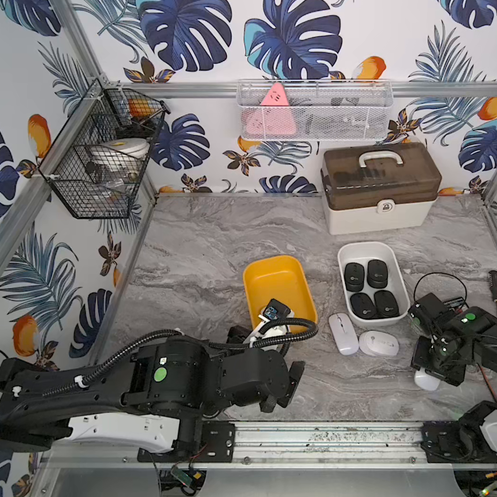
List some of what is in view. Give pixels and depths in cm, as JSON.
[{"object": "black handle screwdriver", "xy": [494, 275], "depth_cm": 100.4}, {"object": "pink triangle object", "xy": [271, 116], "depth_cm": 89.1}, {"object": "brown lid storage case", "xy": [379, 187], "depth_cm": 95.8}, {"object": "black wire basket", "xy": [98, 162], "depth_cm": 82.0}, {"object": "white bowl in basket", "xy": [120, 152], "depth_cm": 81.0}]
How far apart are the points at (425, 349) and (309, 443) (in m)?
0.327
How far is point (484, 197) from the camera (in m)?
1.254
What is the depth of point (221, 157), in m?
1.156
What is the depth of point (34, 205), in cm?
68.4
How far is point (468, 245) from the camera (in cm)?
110.3
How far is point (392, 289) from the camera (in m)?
0.987
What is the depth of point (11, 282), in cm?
66.7
